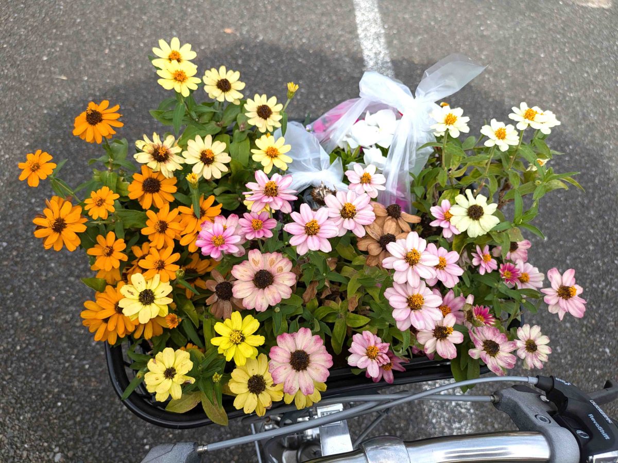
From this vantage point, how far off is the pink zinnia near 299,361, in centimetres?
It's about 46.2 cm away.
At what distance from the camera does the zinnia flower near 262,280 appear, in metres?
It's 0.475 m away.
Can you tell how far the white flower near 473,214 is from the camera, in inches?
The white flower near 473,214 sits about 20.8 in away.
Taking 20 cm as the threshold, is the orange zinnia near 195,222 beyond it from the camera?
Yes.
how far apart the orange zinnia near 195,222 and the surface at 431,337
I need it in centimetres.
That's roughly 22.8 cm.
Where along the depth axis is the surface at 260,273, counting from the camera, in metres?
It's roughly 0.478 m from the lens.
